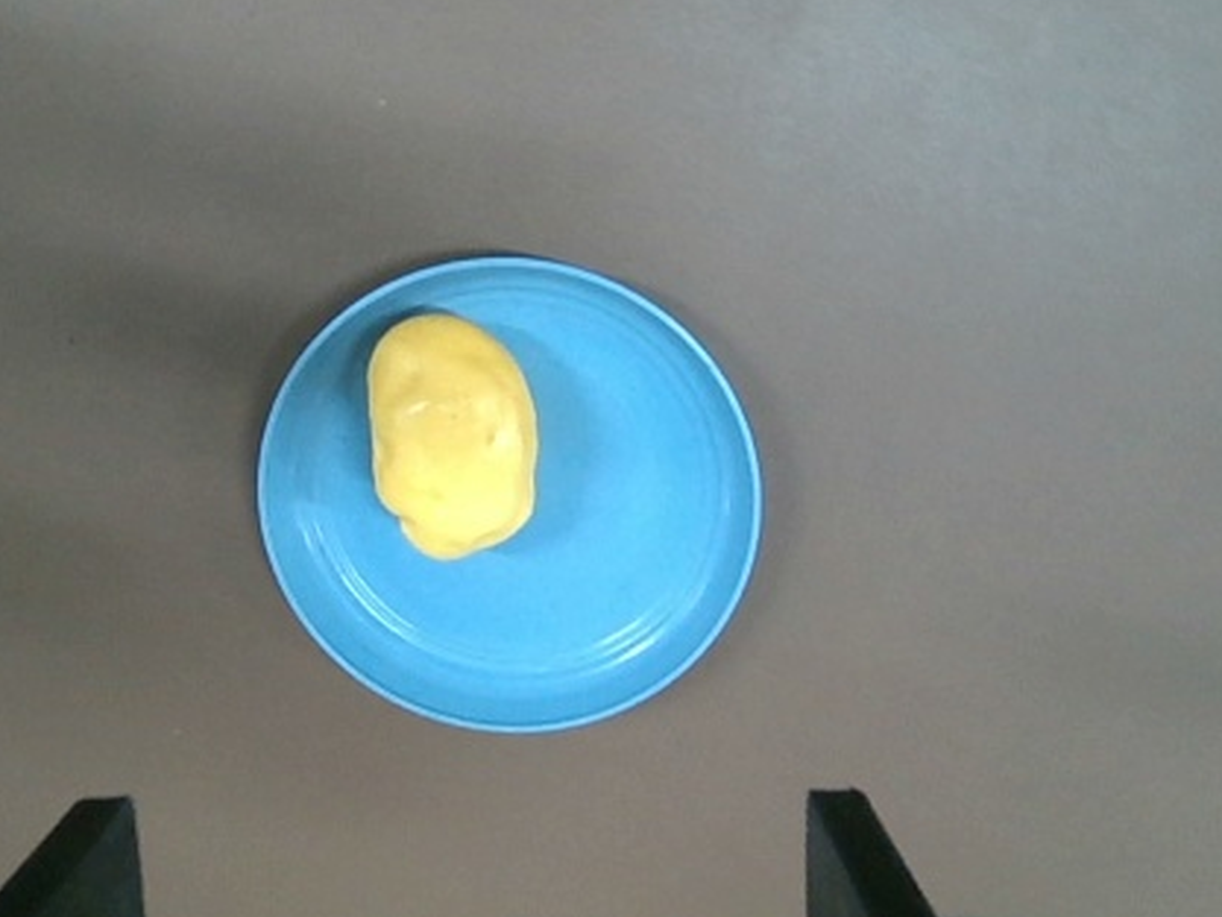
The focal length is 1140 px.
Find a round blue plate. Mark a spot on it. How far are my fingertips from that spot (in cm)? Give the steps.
Where the fingertips would meet: pixel (474, 816), depth ~ 16.4 cm
Round blue plate: pixel (552, 631), depth ~ 47.4 cm
Forward = object depth - fingertip depth = 47.4 - 16.4 = 31.0 cm
Right of the fingertips ~ 1.2 cm
Down from the fingertips ~ 3.5 cm
Straight-line distance = sqrt(forward**2 + right**2 + down**2) = sqrt(31.0**2 + 1.2**2 + 3.5**2) = 31.2 cm
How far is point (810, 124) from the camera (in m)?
0.421
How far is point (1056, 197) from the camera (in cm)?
42.2
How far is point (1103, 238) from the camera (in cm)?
42.5
